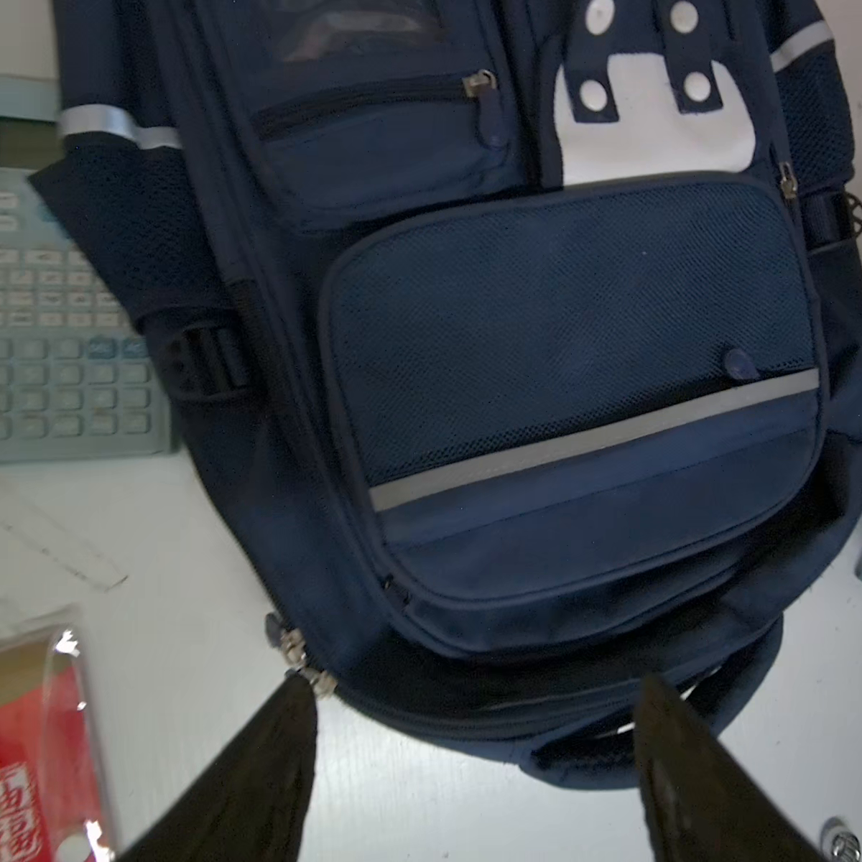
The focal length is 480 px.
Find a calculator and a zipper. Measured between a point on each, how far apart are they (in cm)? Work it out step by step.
Calculator: pixel (59, 387), depth ~ 21.7 cm
Zipper: pixel (285, 118), depth ~ 19.4 cm
Difference across the image ~ 15.0 cm
Depth difference = 21.7 - 19.4 = 2.3 cm
Total distance = sqrt(difference across the image**2 + depth difference**2) = sqrt(15.0**2 + 2.3**2) = 15.2 cm
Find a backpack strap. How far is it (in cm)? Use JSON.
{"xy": [587, 761], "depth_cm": 21.6}
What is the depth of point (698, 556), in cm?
23.4
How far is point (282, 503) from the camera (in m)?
0.198
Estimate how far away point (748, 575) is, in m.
0.239
